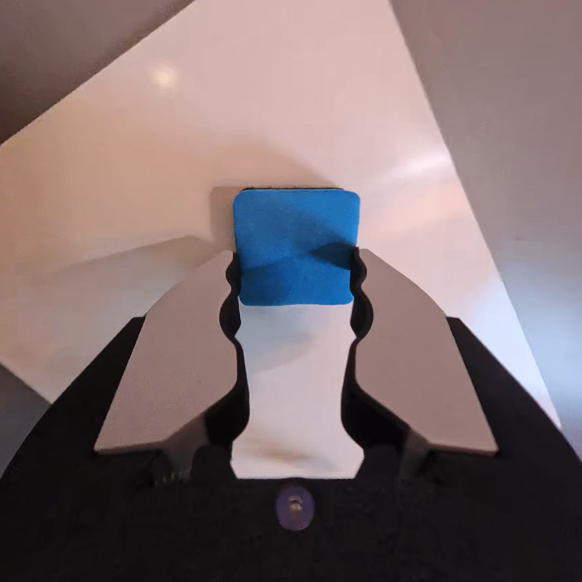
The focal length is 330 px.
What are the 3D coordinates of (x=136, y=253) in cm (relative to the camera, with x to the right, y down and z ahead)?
(-7.0, -1.7, 15.0)

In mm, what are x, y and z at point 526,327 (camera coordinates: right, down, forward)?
(138, 21, 191)

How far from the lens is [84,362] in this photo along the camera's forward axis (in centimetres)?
16.7

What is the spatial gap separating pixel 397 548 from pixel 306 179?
131 millimetres

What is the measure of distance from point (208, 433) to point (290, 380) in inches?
4.68

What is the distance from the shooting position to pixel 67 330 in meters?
0.160

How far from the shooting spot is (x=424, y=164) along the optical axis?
0.490ft

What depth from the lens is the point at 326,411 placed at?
0.197 meters

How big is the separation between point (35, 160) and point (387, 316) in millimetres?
148

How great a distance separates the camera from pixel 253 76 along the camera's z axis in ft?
0.422

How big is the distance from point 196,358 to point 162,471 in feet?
0.080

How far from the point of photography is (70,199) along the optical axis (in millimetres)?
138

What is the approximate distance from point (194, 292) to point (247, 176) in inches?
2.57

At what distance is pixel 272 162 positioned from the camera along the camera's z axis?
142mm

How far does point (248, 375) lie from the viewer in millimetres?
181

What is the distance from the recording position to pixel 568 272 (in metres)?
0.181

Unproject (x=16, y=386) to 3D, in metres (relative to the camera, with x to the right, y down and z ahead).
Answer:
(-0.136, 0.047, 0.169)
